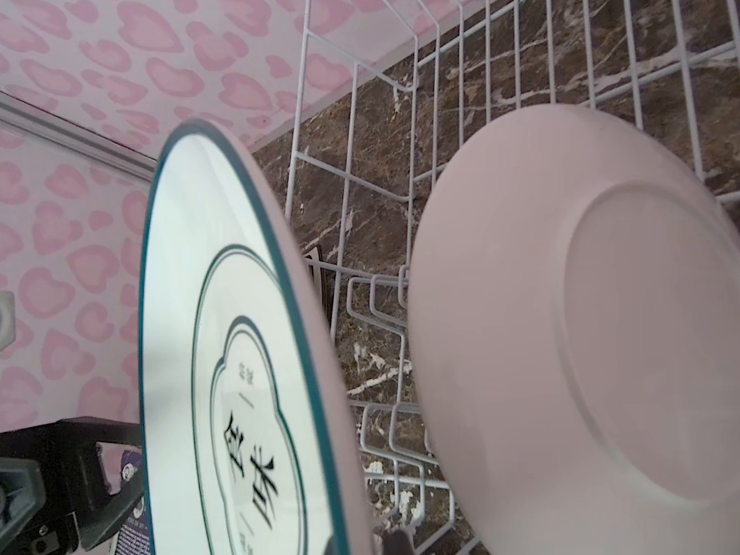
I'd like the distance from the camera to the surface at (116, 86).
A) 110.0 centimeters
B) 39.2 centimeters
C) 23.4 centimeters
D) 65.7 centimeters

D)

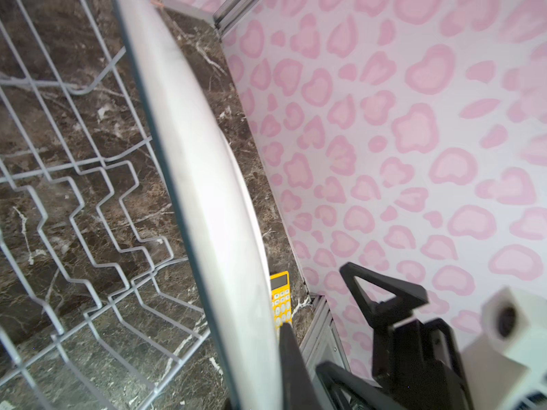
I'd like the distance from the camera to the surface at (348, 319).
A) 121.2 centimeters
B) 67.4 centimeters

B)

